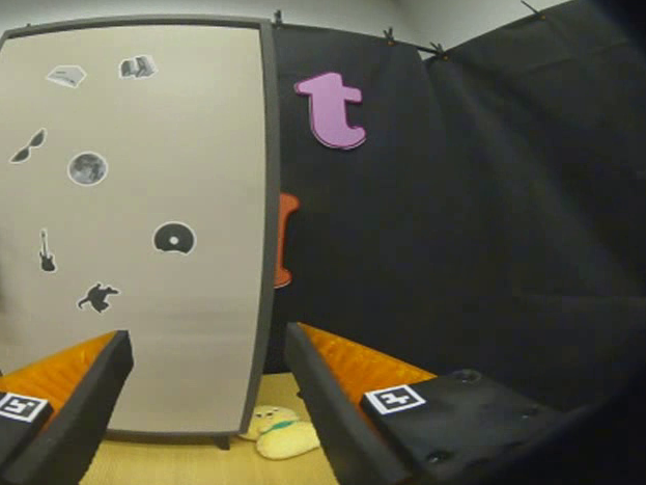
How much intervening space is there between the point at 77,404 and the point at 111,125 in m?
0.33

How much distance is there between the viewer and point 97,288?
1.004 ft

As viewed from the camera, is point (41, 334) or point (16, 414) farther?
point (41, 334)

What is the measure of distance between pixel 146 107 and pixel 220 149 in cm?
9.7

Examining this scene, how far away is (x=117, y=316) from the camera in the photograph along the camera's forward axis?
320 millimetres

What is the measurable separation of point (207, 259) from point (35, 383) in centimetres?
28.1

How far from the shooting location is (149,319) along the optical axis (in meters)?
0.34

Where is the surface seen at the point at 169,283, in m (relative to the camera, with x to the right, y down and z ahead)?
(-0.162, 0.053, 0.337)

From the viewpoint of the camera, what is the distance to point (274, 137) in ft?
1.17

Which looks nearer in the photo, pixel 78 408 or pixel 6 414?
pixel 6 414

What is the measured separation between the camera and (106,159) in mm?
288

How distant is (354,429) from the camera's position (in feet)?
0.27

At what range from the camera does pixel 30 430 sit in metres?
0.05

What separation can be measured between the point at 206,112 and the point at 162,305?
250mm

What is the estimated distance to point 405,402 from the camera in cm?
9.0

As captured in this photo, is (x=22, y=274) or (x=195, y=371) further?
(x=195, y=371)

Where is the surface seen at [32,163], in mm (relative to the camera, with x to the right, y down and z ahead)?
(-300, -96, 253)

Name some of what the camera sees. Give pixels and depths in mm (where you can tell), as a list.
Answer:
- small yellow plush toy (284, 434)
- cabinet (124, 225): 308 mm
